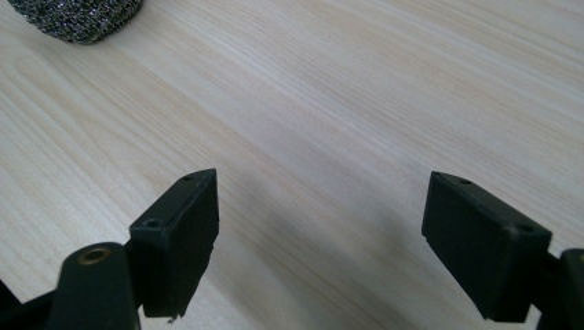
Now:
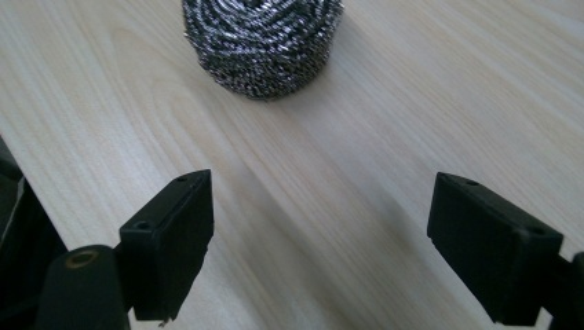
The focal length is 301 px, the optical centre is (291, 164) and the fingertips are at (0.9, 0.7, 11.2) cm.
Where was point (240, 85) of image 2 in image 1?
[57, 26]
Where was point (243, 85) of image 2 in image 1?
[59, 24]
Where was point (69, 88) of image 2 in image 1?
out of view
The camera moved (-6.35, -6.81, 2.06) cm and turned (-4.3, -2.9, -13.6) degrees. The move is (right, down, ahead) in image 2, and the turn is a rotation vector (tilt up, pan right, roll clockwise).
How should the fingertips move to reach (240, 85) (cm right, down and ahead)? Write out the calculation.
Match in image 1: (57, 26)
Lens distortion: small
With the camera's turn undone = (57, 26) rotated by (4.3, 2.9, 13.6) degrees = (112, -48)
Parallax in y = -48 - 85 = -133 px
Pixels from centre = -48 - 164 = -212 px
Depth = (focal length * move down - pixels from centre * move ahead) / parallax = (301 * (-6.81) - (-212) * 2.06) / (-133) = (-2049.81 - (-436.72)) / (-133) = -1613.09 / (-133) = 12.1 cm
Right of the camera = (x - centre x) * depth / focal length = (240 - 291) * 12.1 / 301 = -2.1 cm
Down from the camera = (y - centre y) * depth / focal length = (85 - 164) * 12.1 / 301 = -3.2 cm
From the fingertips = (right, down, depth) - fingertips = (-2.1, -3.2, 12.1) - (0.9, 0.7, 11.2) = (-3.0, -3.9, 0.9) cm
Would closing now pinch that exact spot? no
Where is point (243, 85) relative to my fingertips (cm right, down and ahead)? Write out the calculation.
Match in image 1: (59, 24)
Lens distortion: small
With the camera's turn undone = (59, 24) rotated by (4.3, 2.9, 13.6) degrees = (114, -49)
Parallax in y = -49 - 85 = -134 px
Pixels from centre = -49 - 164 = -213 px
Depth = (focal length * move down - pixels from centre * move ahead) / parallax = (301 * (-6.81) - (-213) * 2.06) / (-134) = (-2049.81 - (-438.78)) / (-134) = -1611.03 / (-134) = 12.0 cm
Right of the camera = (x - centre x) * depth / focal length = (243 - 291) * 12.0 / 301 = -1.9 cm
Down from the camera = (y - centre y) * depth / focal length = (85 - 164) * 12.0 / 301 = -3.1 cm
From the fingertips = (right, down, depth) - fingertips = (-1.9, -3.1, 12.0) - (0.9, 0.7, 11.2) = (-2.8, -3.8, 0.8) cm
Would closing now pinch that exact spot? no
